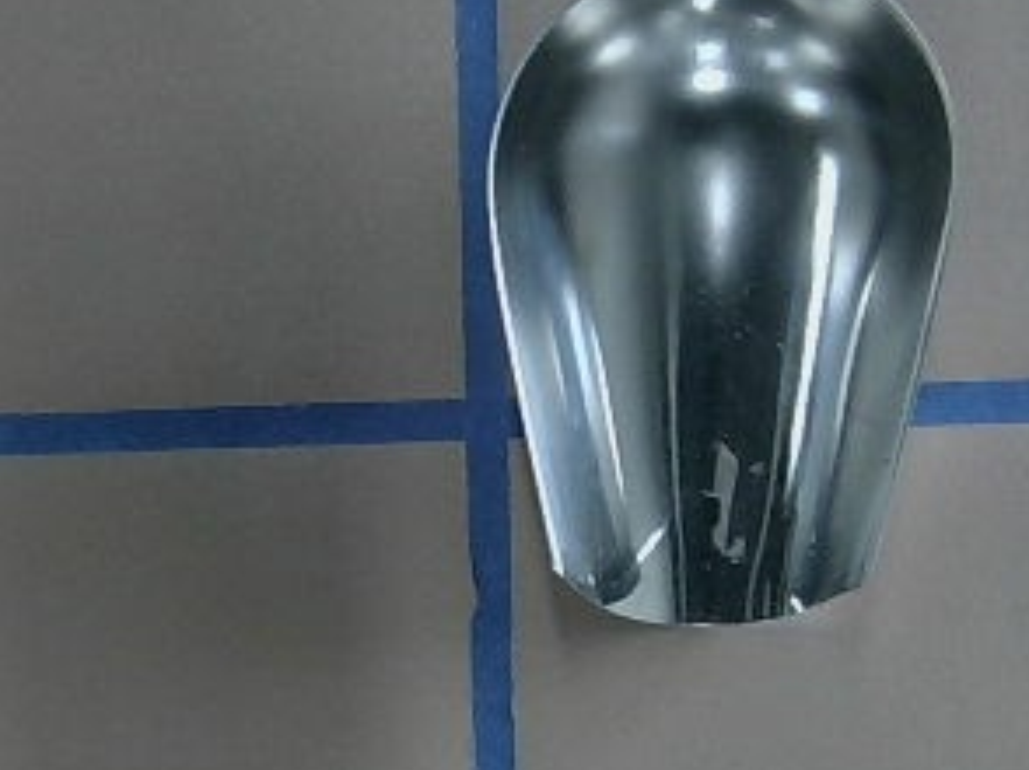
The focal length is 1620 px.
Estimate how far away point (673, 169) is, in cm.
34.9
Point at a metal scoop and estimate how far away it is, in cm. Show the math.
Pixel: (722, 141)
Opposite edges: (498, 120), (946, 120)
Apparent span = 946 - 498 = 448 px
True span ≈ 9.3 cm
Distance = focal length · true span / apparent span = 1620 · 9.3 / 448 = 33.6 cm
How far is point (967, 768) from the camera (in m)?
0.367
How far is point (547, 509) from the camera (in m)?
0.354
